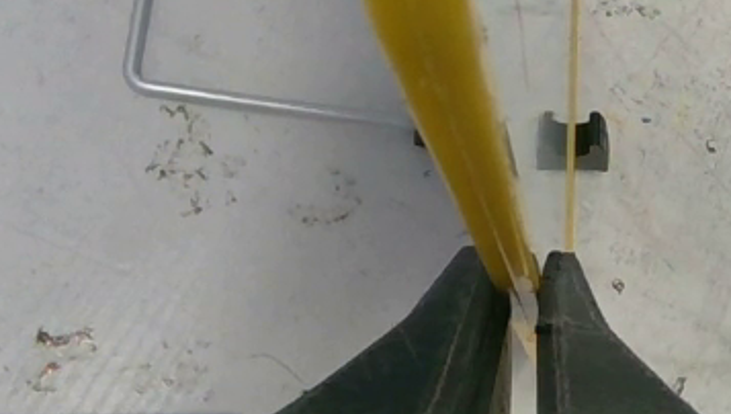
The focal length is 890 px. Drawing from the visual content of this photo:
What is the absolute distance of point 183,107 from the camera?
0.310 m

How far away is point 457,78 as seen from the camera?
6.6cm

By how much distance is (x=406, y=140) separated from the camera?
1.057 ft

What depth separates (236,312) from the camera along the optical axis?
0.296 m

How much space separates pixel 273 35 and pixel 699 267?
18.3 cm

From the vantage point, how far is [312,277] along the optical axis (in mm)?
303

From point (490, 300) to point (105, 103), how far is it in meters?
0.217

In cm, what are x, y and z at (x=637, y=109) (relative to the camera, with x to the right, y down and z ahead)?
(11.1, -4.0, 34.7)

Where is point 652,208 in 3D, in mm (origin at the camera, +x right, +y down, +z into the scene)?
(113, 1, 336)

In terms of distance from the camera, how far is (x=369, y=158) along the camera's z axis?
0.318 metres

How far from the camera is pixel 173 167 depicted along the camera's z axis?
11.98 inches

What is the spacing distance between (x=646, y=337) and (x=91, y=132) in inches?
8.01

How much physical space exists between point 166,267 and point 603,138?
161mm

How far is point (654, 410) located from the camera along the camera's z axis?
78 millimetres

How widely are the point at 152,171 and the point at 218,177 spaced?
0.020m

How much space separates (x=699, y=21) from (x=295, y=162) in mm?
188

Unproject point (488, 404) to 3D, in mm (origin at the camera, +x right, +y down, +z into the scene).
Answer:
(15, 23, 104)

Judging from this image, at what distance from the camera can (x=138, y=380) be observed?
0.285m
